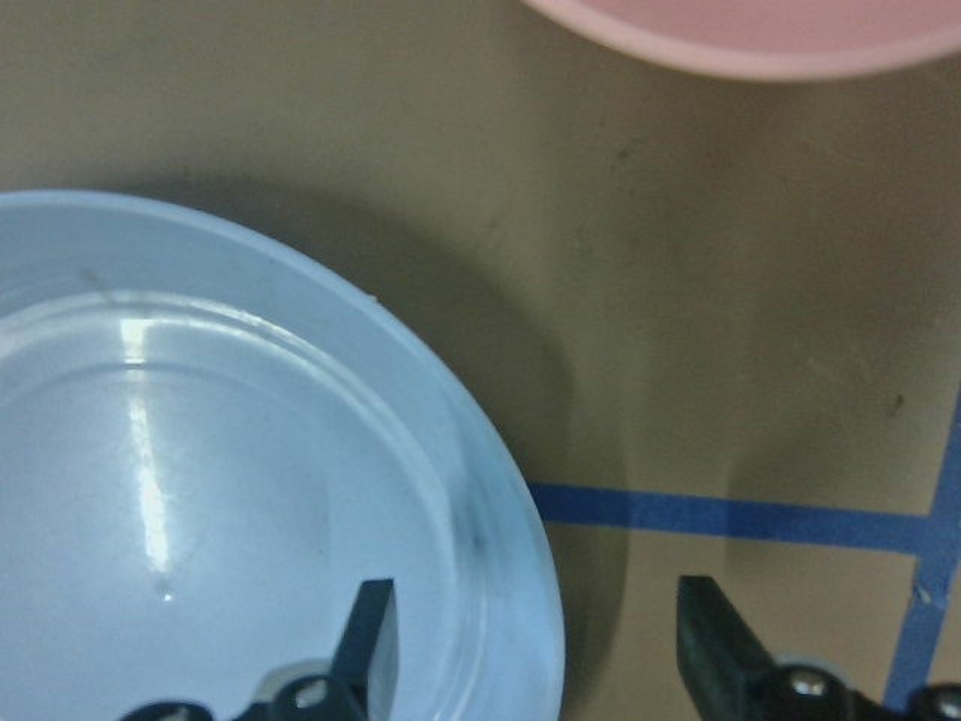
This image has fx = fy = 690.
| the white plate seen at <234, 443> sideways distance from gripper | left by 7.0 centimeters |
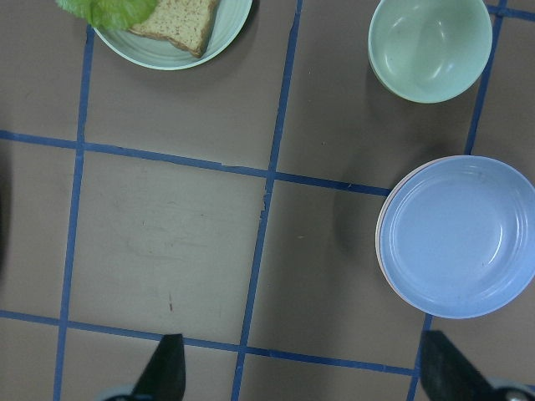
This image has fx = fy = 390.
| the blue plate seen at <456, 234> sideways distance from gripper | right by 22.9 centimeters |
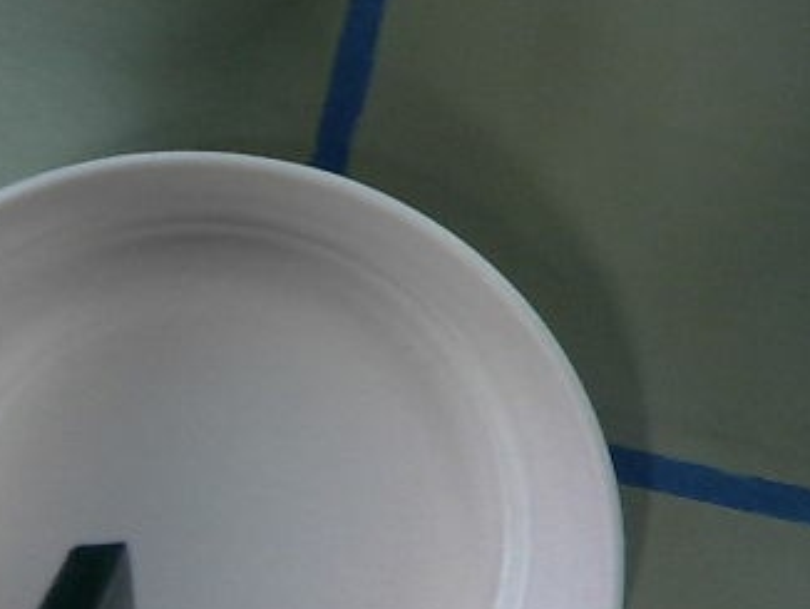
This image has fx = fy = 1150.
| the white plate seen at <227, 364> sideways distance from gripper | left by 5.6 centimeters |
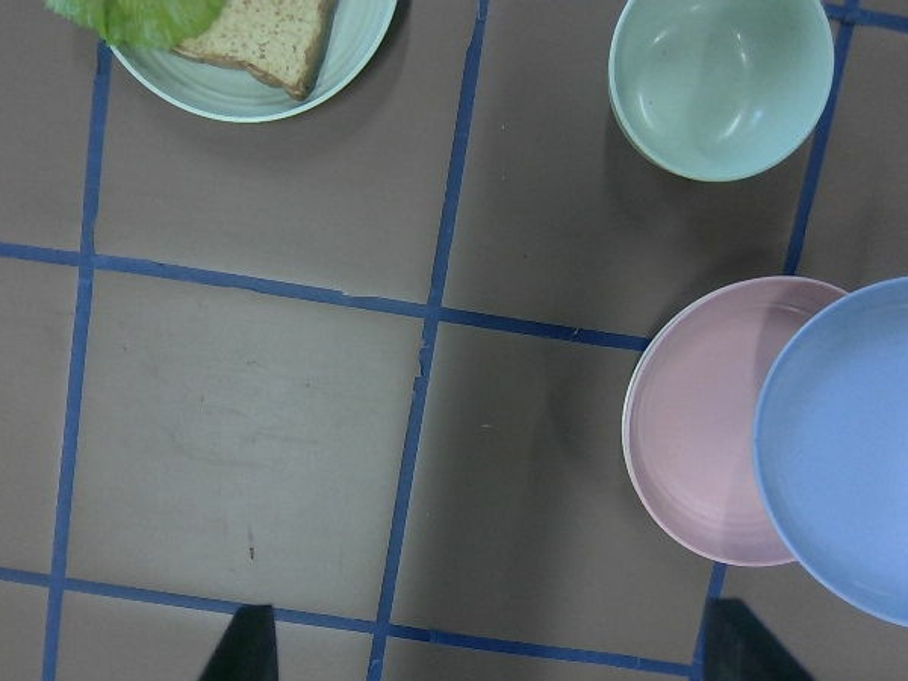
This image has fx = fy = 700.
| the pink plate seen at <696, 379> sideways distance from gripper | right by 17.5 centimeters |
